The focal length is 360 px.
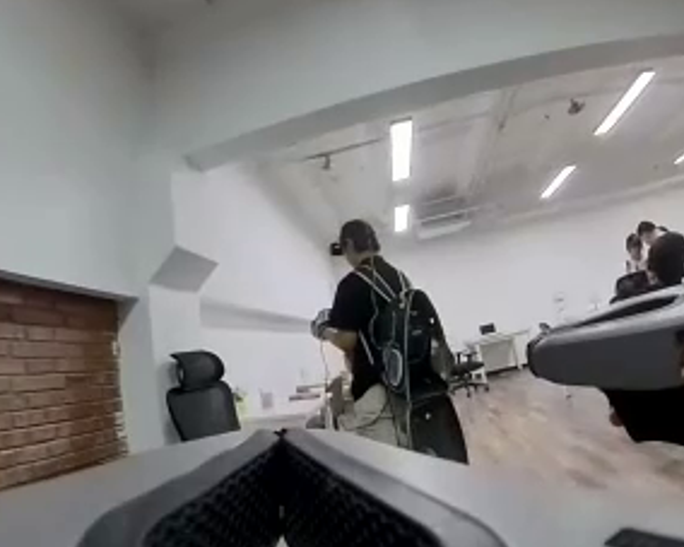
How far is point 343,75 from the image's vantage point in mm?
1620

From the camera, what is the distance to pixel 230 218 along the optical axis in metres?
2.802

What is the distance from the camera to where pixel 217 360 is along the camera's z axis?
1.716m

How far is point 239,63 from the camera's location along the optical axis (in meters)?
1.745

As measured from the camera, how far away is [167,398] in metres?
1.303

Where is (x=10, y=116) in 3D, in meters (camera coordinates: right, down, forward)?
(-1.152, -0.547, 0.884)

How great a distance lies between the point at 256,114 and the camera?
66.08 inches

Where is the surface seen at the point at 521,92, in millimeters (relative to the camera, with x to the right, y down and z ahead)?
(1859, -1769, 3306)

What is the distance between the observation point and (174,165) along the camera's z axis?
1624 millimetres

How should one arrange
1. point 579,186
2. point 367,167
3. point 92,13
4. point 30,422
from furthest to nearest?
point 579,186, point 367,167, point 92,13, point 30,422

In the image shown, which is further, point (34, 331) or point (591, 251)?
point (591, 251)

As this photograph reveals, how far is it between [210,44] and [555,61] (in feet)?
6.167

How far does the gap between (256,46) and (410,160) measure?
2860mm

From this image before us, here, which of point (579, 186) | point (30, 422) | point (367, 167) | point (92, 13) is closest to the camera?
point (30, 422)

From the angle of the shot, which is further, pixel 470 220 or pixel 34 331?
pixel 470 220

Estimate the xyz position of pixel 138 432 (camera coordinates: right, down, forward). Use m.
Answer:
(-0.865, 0.720, 1.375)

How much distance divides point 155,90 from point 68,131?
2.753 feet

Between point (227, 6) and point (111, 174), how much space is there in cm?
133.5

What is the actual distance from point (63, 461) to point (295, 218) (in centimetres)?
417.0

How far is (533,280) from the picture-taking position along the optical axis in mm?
5682

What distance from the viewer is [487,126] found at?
3.891 metres

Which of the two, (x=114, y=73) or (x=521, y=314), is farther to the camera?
(x=521, y=314)

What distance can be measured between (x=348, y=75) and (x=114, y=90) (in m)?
1.227
